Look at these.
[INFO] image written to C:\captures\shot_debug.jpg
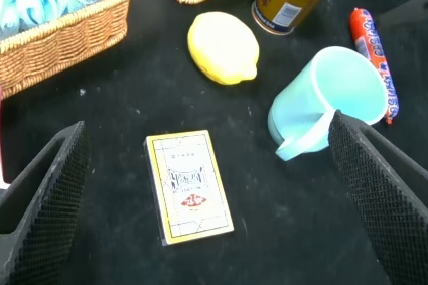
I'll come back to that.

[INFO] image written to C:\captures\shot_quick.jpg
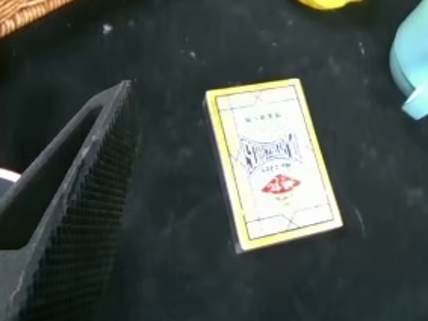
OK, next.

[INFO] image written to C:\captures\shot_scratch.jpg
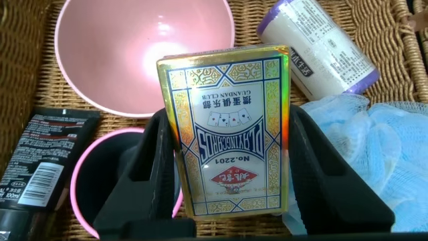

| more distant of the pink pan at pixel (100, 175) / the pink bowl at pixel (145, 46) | the pink bowl |
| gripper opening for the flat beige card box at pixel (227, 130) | 60mm |
